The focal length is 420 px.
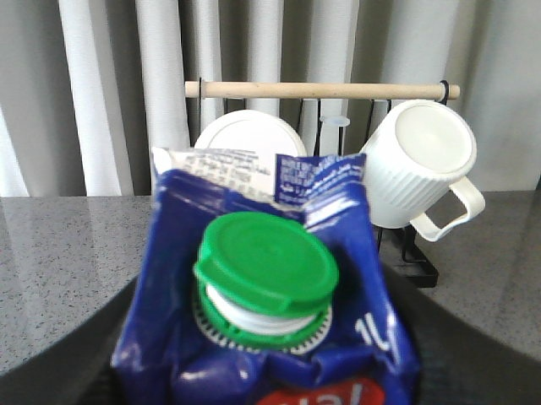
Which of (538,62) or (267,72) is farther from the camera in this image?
(538,62)

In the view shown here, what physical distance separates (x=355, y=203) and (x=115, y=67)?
1.522ft

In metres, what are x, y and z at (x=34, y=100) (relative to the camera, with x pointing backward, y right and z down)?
(-0.504, -0.283, -0.102)

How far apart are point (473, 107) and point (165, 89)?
1.382 ft

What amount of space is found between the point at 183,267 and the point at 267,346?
0.083ft

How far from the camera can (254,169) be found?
0.124 meters

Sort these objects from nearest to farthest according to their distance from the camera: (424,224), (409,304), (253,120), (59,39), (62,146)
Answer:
(409,304) → (253,120) → (424,224) → (59,39) → (62,146)

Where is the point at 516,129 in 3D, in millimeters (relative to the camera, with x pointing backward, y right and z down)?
(-576, 337, -77)

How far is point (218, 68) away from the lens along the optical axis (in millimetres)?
492

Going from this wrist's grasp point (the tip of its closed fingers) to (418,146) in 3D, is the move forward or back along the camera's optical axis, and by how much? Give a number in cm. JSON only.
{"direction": "forward", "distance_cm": 20.7}

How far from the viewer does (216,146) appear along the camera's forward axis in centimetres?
30.1

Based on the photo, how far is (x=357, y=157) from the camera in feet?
0.410

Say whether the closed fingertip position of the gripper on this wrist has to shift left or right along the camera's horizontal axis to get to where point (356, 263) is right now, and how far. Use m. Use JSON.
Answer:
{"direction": "right", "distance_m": 0.021}

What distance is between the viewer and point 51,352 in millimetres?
75

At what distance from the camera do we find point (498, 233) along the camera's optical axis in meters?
0.499

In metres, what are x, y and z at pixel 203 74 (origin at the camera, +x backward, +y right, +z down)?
(-0.493, -0.079, -0.131)

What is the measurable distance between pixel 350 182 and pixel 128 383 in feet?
0.239

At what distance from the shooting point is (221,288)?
7.8cm

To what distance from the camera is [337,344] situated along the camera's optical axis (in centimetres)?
8.7

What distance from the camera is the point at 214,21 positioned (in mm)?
468

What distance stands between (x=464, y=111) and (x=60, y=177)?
0.566m

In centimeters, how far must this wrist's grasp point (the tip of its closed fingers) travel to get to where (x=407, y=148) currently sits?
23.9

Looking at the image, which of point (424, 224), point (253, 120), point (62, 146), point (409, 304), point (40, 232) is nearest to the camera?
point (409, 304)

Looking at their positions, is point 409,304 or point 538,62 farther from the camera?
point 538,62

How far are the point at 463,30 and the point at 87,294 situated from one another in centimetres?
54.6

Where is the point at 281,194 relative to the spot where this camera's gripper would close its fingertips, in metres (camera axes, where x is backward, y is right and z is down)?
(-0.003, 0.003, -0.030)

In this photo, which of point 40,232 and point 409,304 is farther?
point 40,232
